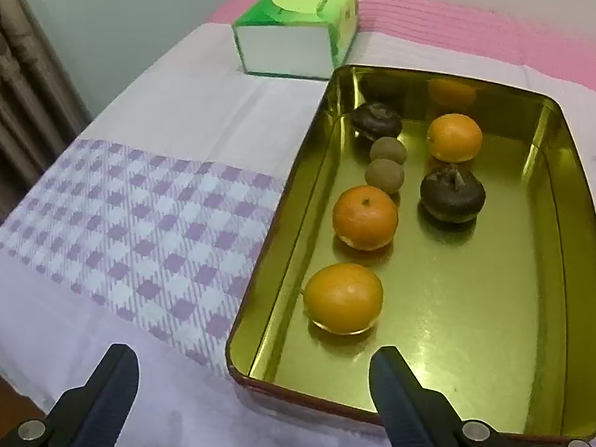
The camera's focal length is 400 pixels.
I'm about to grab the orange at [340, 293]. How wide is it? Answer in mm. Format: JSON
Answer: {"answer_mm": 38}
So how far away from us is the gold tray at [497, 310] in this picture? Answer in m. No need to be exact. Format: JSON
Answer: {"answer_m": 0.19}
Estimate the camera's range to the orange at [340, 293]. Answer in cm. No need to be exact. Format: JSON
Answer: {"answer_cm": 18}
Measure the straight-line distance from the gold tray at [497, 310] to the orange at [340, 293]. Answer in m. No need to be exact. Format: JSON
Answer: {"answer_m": 0.10}
